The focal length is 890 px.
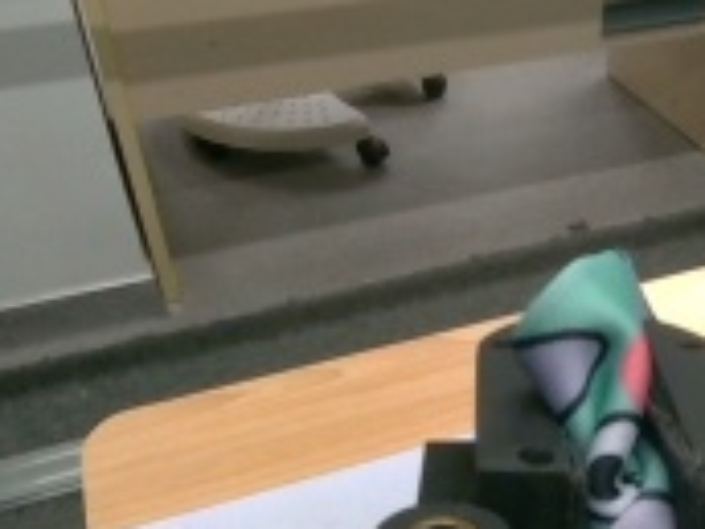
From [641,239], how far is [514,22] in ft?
1.479

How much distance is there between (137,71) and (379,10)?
35.9 cm

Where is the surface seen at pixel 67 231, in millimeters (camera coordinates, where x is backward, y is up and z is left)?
(-1393, 44, 408)

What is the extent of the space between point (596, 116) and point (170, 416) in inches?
66.82

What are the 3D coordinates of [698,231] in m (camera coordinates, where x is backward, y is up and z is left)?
(-1.587, 0.063, -0.642)

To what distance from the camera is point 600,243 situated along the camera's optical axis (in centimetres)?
157.7

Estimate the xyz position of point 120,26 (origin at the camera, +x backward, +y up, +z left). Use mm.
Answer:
(-1300, 317, 304)

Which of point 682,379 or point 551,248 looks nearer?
point 682,379

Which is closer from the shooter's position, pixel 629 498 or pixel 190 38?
pixel 629 498

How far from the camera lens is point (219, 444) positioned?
43.5 centimetres

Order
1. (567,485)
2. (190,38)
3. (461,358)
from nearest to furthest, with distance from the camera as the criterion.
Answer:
1. (567,485)
2. (461,358)
3. (190,38)

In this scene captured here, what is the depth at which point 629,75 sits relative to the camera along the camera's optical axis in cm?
204.2

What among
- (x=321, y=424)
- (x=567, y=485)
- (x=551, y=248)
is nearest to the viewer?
(x=567, y=485)

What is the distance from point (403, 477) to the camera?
38.0 cm

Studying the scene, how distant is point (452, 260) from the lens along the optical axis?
1566 mm

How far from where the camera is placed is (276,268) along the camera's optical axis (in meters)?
1.591

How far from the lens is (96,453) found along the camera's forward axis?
44.0cm

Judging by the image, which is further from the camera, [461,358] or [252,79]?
[252,79]

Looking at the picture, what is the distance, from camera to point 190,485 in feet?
1.363

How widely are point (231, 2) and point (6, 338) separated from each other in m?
0.621

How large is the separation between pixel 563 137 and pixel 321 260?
2.150 ft

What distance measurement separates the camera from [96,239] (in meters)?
1.415

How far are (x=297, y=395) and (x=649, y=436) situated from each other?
0.380 m
